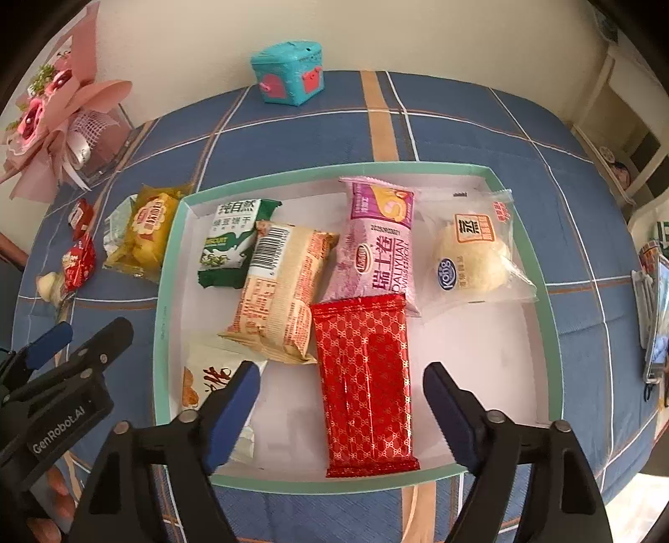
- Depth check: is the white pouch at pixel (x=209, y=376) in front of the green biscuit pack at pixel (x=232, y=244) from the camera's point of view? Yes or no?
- yes
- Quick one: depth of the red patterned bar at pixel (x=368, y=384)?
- 14.7 cm
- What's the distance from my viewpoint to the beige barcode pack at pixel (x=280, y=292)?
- 14.4 cm
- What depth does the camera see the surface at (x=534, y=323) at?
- 15.9 cm
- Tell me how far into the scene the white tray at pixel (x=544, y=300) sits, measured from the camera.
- 14.8 cm
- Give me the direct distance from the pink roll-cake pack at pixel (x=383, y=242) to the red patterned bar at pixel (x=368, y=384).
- 8.8 cm
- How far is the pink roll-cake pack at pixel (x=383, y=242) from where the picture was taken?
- 15.7 cm
